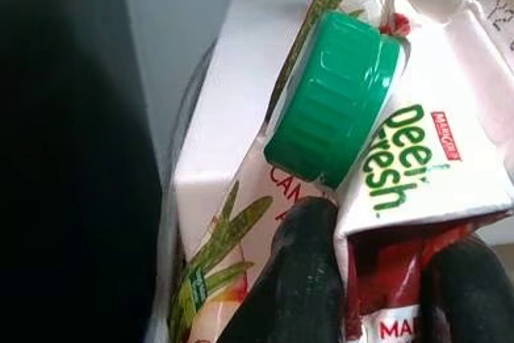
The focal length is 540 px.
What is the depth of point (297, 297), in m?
0.065
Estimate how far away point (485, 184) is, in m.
0.073
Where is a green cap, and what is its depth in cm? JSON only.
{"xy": [349, 65], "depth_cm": 8.5}
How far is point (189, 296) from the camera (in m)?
0.128
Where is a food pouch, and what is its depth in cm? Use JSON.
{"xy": [480, 117], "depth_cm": 8.2}
